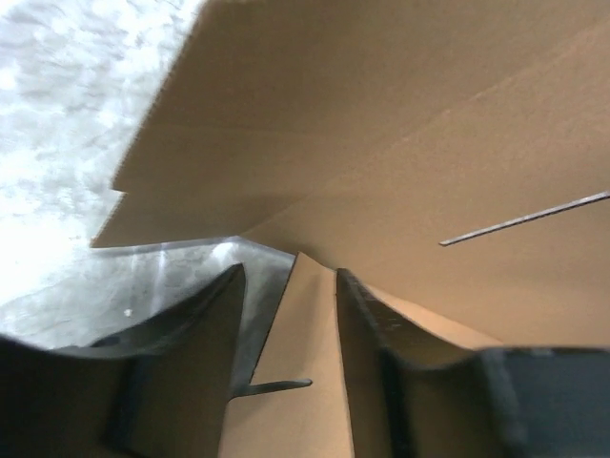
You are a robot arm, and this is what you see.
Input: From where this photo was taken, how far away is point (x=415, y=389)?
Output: 5cm
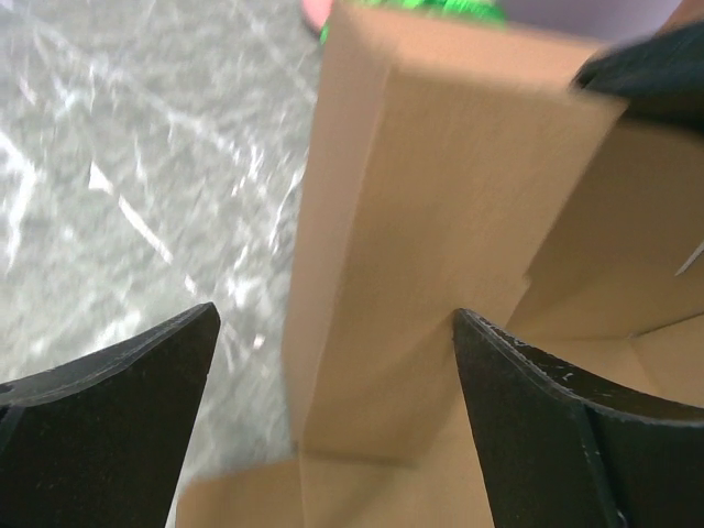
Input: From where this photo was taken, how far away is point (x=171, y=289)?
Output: 26cm
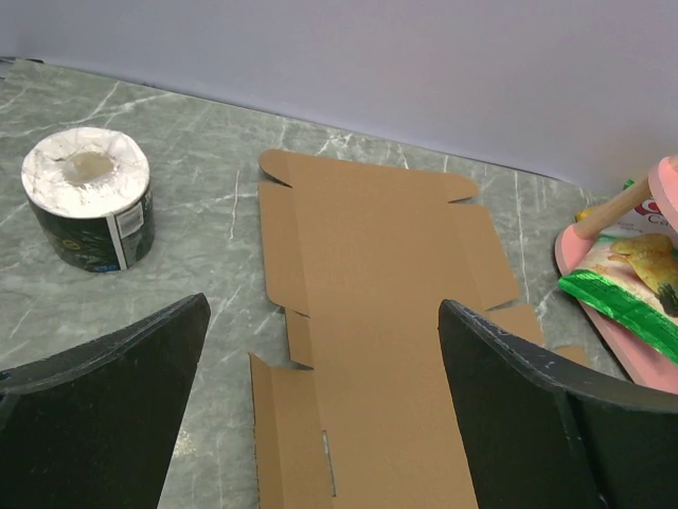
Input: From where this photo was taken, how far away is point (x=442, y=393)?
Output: 48cm
